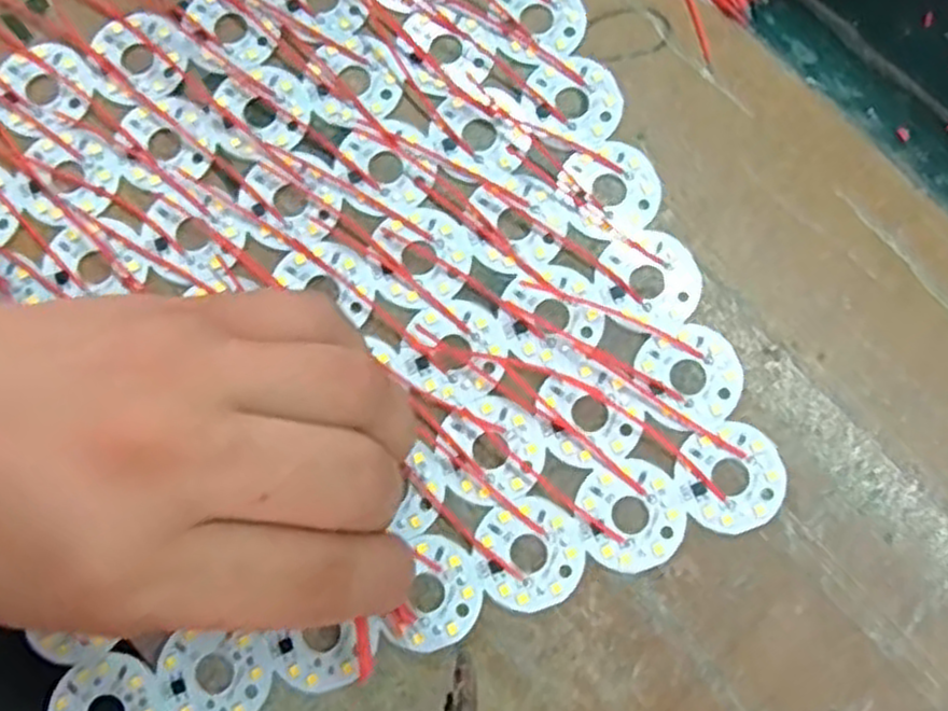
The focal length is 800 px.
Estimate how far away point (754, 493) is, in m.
0.23
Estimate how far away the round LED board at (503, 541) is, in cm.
22.5
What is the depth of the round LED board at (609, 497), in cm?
22.6
